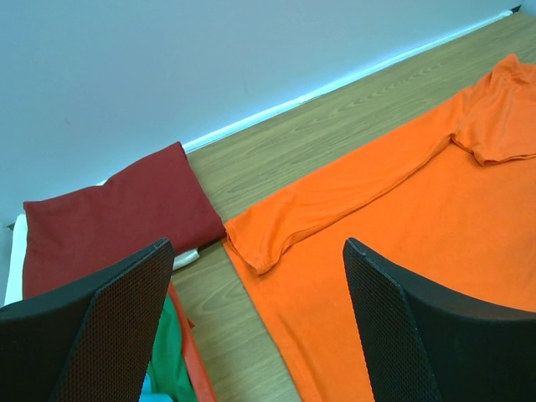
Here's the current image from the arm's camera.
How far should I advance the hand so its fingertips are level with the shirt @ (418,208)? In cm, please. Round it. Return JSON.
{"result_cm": 20}
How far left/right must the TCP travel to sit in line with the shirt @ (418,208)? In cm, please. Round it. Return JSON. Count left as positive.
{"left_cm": -21}
